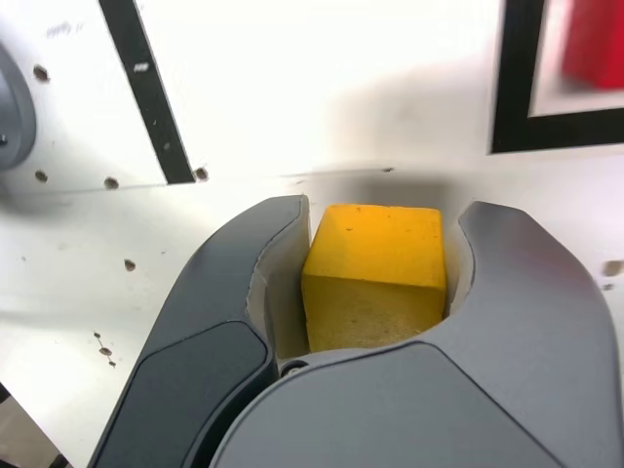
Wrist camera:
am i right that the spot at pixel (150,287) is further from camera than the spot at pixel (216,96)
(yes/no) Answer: Yes.
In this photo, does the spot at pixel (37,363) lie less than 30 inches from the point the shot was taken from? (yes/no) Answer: Yes.
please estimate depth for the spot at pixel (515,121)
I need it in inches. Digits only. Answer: 7.4
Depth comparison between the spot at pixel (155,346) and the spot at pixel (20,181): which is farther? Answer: spot at pixel (20,181)
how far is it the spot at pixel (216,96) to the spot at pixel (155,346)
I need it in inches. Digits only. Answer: 6.5
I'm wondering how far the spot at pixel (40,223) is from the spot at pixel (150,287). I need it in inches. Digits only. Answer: 3.5
